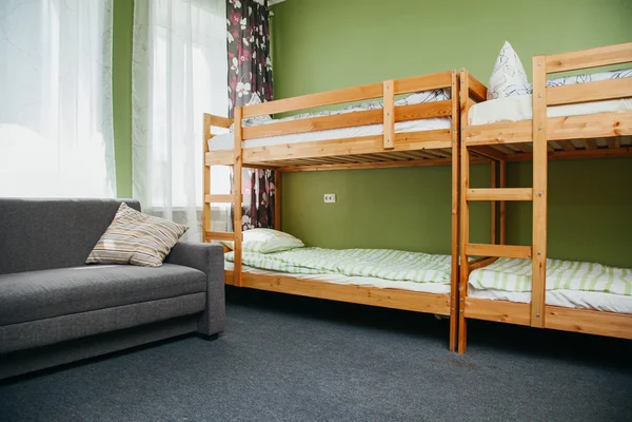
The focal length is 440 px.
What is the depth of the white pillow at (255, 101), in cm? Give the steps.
Edges: (255, 92), (255, 125)
True size ~ 25.4 cm
Apparent size = 125 - 92 = 33 px
Depth = focal length * true size / apparent size = 440 * 25.4 / 33 = 338.7 cm
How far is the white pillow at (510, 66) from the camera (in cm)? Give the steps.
Edges: (506, 40), (506, 96)
True size ~ 30.6 cm
Apparent size = 96 - 40 = 56 px
Depth = focal length * true size / apparent size = 440 * 30.6 / 56 = 240.4 cm
